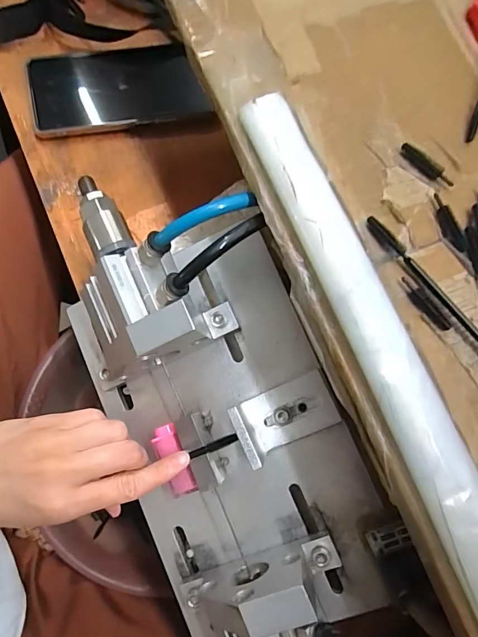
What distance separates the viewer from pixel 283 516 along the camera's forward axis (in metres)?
0.275

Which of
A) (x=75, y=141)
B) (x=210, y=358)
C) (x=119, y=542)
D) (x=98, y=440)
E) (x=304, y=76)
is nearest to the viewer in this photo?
(x=98, y=440)

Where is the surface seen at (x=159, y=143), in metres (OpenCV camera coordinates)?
(-0.075, -0.156, 0.401)

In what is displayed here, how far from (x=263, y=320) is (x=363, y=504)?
0.140 m

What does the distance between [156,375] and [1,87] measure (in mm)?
306

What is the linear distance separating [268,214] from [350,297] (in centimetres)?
6.3

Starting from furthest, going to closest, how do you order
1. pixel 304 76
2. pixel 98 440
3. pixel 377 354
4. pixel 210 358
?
pixel 210 358, pixel 304 76, pixel 98 440, pixel 377 354

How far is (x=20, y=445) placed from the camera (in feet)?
0.734

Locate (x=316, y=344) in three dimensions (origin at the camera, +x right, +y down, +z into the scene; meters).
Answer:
(0.039, 0.015, 0.224)

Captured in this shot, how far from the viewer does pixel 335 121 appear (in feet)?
0.837

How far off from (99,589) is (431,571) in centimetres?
37.7

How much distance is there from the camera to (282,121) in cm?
23.3

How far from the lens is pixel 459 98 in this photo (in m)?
0.267

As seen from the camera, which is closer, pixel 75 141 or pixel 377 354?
pixel 377 354

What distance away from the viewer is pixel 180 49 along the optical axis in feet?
1.395

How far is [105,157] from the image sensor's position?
388mm

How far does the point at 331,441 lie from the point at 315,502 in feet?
0.139

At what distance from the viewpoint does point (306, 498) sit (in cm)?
27.6

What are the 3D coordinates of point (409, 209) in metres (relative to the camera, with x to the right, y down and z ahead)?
(0.089, -0.056, 0.244)

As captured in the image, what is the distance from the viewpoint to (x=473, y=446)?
206 mm

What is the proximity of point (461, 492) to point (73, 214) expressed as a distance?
0.342 metres

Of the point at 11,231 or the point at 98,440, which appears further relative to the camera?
the point at 11,231

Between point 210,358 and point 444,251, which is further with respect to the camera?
point 210,358
